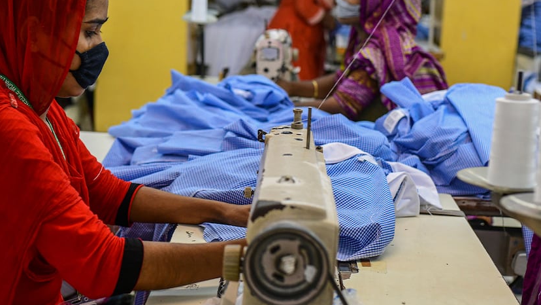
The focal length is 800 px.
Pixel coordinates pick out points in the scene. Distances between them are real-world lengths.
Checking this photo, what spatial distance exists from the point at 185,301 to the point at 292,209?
44 cm

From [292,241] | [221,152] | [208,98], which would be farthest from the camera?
[208,98]

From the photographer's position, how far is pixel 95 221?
1.37 metres

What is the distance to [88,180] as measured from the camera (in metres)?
1.82

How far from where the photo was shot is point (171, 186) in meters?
2.06

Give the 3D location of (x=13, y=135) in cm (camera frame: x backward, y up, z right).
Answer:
(-134, 3, -44)

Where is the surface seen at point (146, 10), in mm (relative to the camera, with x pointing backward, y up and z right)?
(-5111, 903, -794)

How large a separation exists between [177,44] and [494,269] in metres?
3.77

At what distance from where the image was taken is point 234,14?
578cm

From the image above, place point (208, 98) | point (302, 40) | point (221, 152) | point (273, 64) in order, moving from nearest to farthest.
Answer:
point (221, 152) → point (208, 98) → point (273, 64) → point (302, 40)

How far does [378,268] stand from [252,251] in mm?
616

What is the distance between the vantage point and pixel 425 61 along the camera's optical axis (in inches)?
141

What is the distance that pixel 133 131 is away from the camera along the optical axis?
2.65 meters

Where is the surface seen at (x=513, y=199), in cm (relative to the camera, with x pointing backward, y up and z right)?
(-118, -7, 34)

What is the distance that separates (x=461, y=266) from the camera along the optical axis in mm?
1683

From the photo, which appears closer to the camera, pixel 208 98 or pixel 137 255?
pixel 137 255

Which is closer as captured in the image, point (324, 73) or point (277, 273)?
point (277, 273)

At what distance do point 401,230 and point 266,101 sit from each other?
1.12m

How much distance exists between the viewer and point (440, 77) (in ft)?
11.8

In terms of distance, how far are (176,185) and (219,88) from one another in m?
0.94

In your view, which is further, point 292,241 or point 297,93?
point 297,93

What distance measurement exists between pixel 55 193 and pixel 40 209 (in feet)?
0.12

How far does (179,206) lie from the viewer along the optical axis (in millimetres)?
1855
